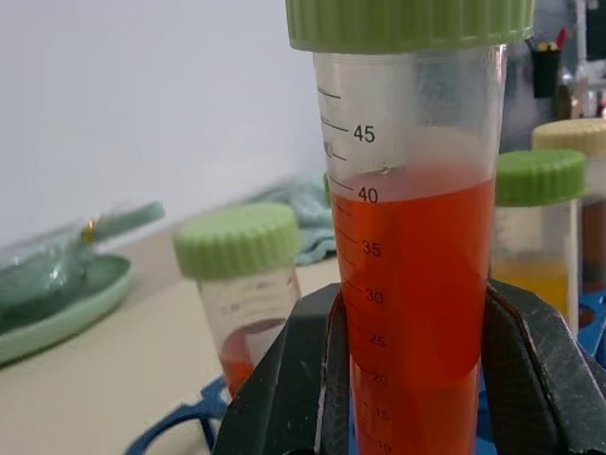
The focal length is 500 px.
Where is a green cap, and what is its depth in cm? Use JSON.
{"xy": [249, 239], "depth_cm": 13.0}
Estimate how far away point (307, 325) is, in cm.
8.0
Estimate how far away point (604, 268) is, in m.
0.227
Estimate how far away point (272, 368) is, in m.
0.072
